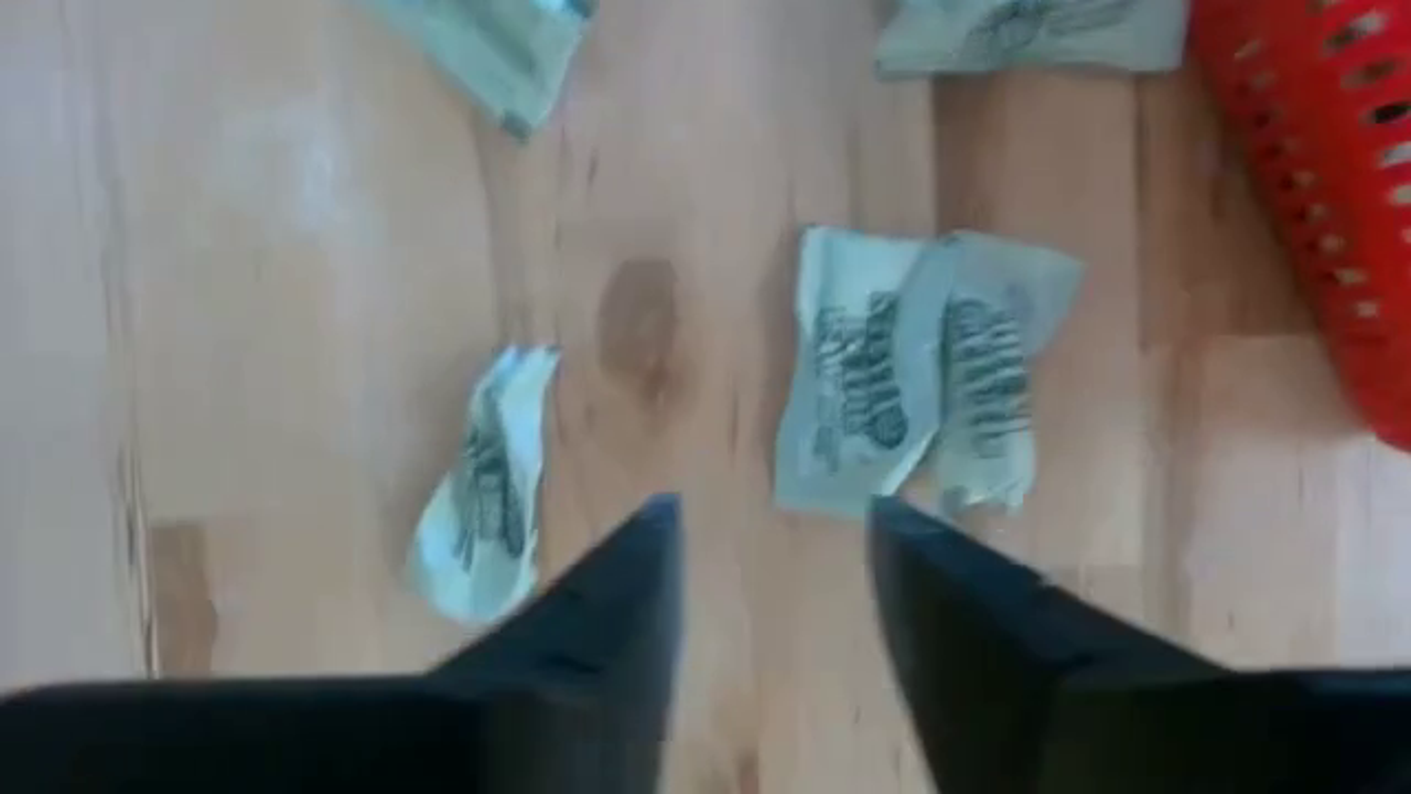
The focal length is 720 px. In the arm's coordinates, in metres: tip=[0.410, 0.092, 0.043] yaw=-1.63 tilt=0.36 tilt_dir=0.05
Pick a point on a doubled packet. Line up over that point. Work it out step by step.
Doubled packet: pixel (501, 43)
Spot straight below the gripper: (773, 484)
Gap right in the image ~ -0.056 m
Gap up in the image ~ 0.092 m
Image right, in the arm's axes = (cos(yaw), sin(yaw)) = (cos(-1.63), sin(-1.63)) = (-0.059, -0.998)
Image up, in the arm's axes = (-sin(yaw), cos(yaw)) = (0.998, -0.059)
Move = gap right * image right + gap up * image up = -0.056 * (-0.059, -0.998) + 0.092 * (0.998, -0.059) = (0.095, 0.050) m
Target = tip + move = (0.410, 0.092) + (0.095, 0.050) = (0.505, 0.142) m
Distance to move = sqrt(0.095**2 + 0.050**2) = 0.107 m
Lined up before the move (within 0.02 m)? 0.107 >= 0.02, so no
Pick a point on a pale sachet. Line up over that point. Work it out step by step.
Pale sachet: pixel (472, 570)
Spot straight below the gripper: (773, 484)
Gap right in the image ~ -0.065 m
Gap up in the image ~ -0.018 m
Image right, in the arm's axes = (cos(yaw), sin(yaw)) = (cos(-1.63), sin(-1.63)) = (-0.059, -0.998)
Image up, in the arm's axes = (-sin(yaw), cos(yaw)) = (0.998, -0.059)
Move = gap right * image right + gap up * image up = -0.065 * (-0.059, -0.998) + (-0.018) * (0.998, -0.059) = (-0.014, 0.066) m
Target = tip + move = (0.410, 0.092) + (-0.014, 0.066) = (0.396, 0.158) m
Distance to move = sqrt((-0.014)**2 + 0.066**2) = 0.067 m
Lined up before the move (within 0.02 m)? 0.067 >= 0.02, so no
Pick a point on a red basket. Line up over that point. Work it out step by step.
Red basket: pixel (1306, 58)
Spot straight below the gripper: (773, 484)
Gap right in the image ~ 0.092 m
Gap up in the image ~ 0.080 m
Image right, in the arm's axes = (cos(yaw), sin(yaw)) = (cos(-1.63), sin(-1.63)) = (-0.059, -0.998)
Image up, in the arm's axes = (-sin(yaw), cos(yaw)) = (0.998, -0.059)
Move = gap right * image right + gap up * image up = 0.092 * (-0.059, -0.998) + 0.080 * (0.998, -0.059) = (0.074, -0.097) m
Target = tip + move = (0.410, 0.092) + (0.074, -0.097) = (0.484, -0.005) m
Distance to move = sqrt(0.074**2 + (-0.097)**2) = 0.122 m
Lined up before the move (within 0.02 m)? 0.122 >= 0.02, so no
